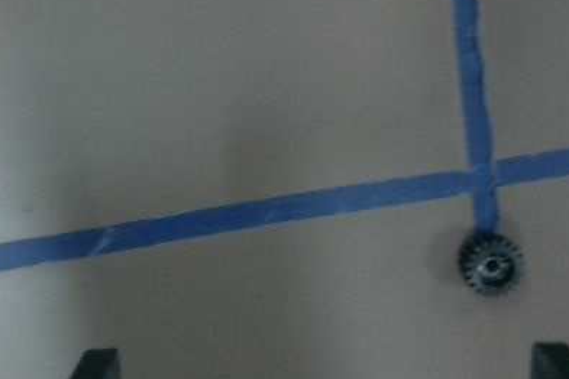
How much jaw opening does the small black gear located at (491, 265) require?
about 2.3 cm
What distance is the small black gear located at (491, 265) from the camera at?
about 25.5 cm
